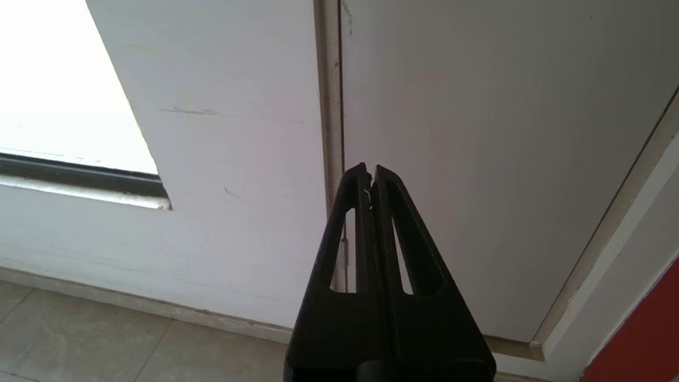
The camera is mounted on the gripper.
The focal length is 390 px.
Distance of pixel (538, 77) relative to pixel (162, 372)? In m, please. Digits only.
1.25
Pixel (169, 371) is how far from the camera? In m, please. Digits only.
1.16
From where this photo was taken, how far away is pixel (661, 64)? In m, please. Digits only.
0.53
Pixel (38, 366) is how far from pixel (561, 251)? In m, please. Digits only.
1.51
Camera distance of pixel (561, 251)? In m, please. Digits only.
0.78
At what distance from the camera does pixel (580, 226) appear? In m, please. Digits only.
0.73
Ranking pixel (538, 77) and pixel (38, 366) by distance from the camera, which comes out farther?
pixel (38, 366)
